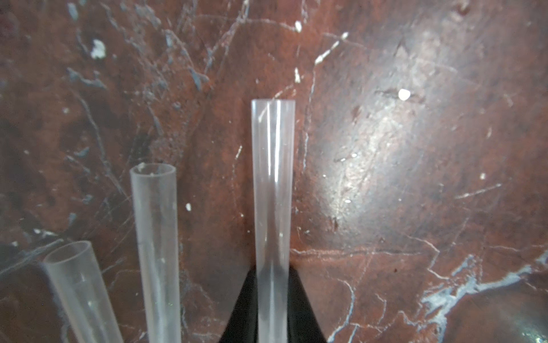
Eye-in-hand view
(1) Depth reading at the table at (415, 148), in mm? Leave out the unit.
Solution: 78
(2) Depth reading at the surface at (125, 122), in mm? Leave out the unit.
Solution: 77
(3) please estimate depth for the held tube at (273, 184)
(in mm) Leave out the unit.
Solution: 82
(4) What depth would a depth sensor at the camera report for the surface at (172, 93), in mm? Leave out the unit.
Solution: 74
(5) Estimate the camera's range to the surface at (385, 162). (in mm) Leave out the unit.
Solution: 79
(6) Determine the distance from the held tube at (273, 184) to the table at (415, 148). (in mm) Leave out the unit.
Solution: 59
